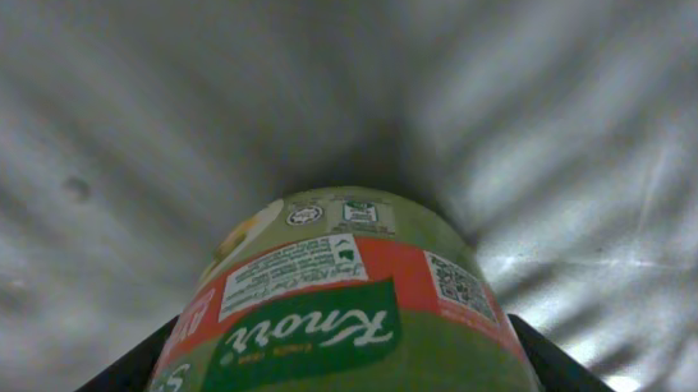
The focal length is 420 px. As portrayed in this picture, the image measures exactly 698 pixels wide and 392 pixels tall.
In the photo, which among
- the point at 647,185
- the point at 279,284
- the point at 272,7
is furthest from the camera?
the point at 647,185

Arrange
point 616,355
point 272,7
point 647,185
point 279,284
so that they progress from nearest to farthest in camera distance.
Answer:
point 279,284 → point 272,7 → point 647,185 → point 616,355

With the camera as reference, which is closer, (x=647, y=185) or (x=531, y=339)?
(x=531, y=339)

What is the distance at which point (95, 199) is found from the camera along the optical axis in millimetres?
112

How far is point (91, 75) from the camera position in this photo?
0.098m

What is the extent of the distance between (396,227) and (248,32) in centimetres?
5.7

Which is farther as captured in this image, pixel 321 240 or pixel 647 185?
pixel 647 185

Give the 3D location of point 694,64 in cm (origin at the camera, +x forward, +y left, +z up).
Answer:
(10.1, -8.6, 3.3)

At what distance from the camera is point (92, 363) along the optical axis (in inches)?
5.44

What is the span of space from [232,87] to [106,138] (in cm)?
3.6

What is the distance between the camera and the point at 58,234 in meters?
0.116

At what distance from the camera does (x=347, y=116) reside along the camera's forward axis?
10.3 cm

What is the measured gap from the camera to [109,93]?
0.326 feet

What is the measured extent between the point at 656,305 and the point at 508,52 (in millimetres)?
101

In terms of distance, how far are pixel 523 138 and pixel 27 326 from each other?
0.521 ft

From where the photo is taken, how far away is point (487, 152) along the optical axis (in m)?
0.110

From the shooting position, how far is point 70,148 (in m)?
0.106

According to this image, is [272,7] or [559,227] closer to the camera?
[272,7]

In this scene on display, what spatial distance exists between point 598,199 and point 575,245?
0.052 feet

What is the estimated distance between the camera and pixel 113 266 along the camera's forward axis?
121 millimetres

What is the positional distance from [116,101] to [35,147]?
27mm

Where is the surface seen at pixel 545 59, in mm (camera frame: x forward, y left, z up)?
(99, -48, 33)

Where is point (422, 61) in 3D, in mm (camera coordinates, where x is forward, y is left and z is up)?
(98, -18, 32)
